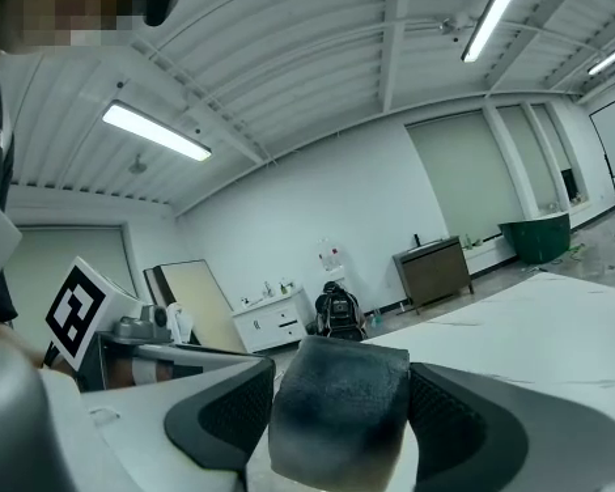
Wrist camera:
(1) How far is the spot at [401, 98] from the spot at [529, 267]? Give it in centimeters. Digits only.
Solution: 300
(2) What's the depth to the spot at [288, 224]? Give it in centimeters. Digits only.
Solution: 300
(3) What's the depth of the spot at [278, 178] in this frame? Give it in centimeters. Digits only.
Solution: 307
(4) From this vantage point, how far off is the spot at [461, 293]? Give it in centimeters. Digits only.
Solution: 202
